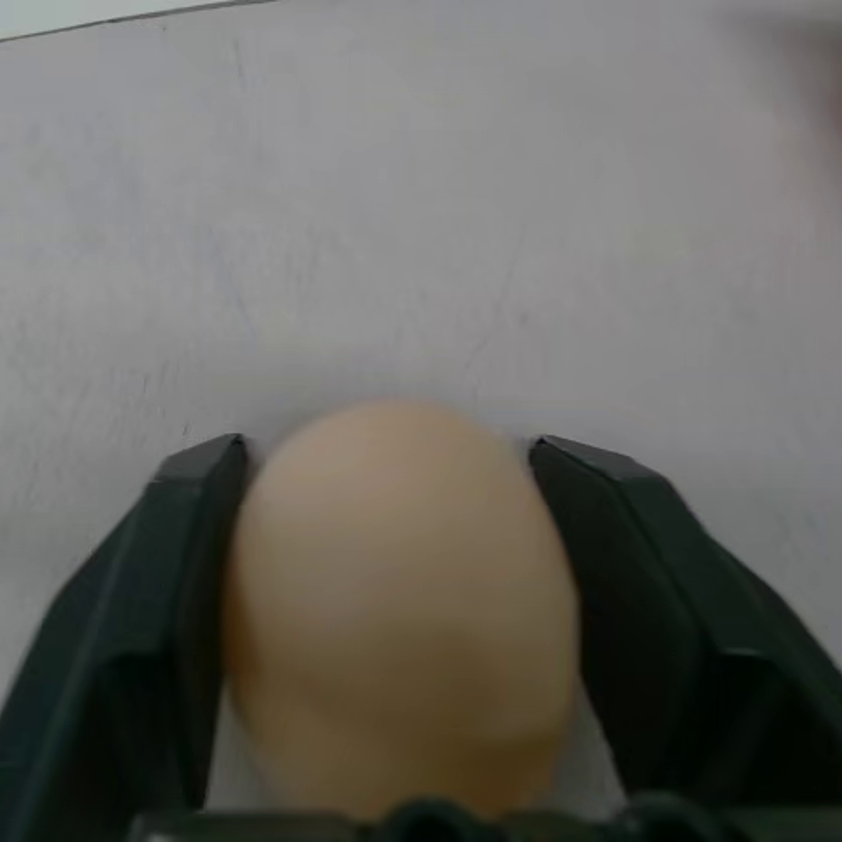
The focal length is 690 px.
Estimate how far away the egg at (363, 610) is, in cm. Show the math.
True span ≈ 3.8 cm
Opposite edges: (223, 614), (575, 604)
Span in the image = sqrt((575 - 223)^2 + (614 - 604)^2) = 352 px
Distance from the camera = focal length * true span / span in the image = 690 * 3.8 / 352 = 7.4 cm
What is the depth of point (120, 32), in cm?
14.9
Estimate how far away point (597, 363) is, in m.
0.117
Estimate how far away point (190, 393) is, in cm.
11.3
